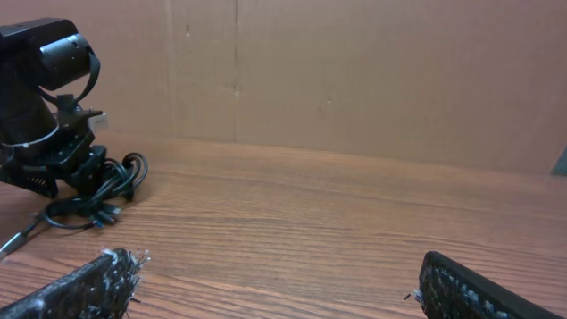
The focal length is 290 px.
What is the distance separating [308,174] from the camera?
20.93 inches

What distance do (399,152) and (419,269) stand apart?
1.058 ft

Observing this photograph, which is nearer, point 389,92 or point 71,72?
point 71,72

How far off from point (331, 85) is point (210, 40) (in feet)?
0.838

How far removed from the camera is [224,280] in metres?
0.309

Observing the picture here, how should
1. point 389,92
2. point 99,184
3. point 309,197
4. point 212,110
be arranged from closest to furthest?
point 99,184 → point 309,197 → point 389,92 → point 212,110

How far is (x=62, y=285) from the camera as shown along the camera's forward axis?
0.218ft

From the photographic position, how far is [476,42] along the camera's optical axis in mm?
516

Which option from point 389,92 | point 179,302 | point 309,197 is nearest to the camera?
point 179,302

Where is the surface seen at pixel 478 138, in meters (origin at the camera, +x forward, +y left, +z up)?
(0.583, -0.391, 0.043)

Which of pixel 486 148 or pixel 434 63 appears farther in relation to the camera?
pixel 486 148

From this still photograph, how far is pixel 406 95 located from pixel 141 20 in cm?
54.3

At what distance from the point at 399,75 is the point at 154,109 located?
1.702ft

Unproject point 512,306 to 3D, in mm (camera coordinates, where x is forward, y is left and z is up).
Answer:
(61, -48, -31)

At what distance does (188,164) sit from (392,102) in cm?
41.2

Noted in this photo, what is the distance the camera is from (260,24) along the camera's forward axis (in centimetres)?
54.6

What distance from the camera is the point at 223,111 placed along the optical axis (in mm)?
623

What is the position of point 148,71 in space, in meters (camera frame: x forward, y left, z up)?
(0.607, 0.286, 0.185)

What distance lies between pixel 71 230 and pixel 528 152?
2.617 feet

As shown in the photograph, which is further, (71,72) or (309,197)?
(309,197)

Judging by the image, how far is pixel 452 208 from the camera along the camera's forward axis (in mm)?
458

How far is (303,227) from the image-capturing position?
39.5cm

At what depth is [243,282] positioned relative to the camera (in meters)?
0.307
